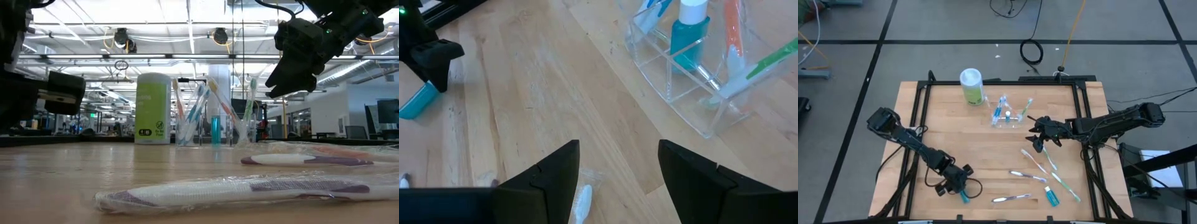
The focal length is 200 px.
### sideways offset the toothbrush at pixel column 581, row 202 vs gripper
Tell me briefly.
Roughly 0.028 meters to the left.

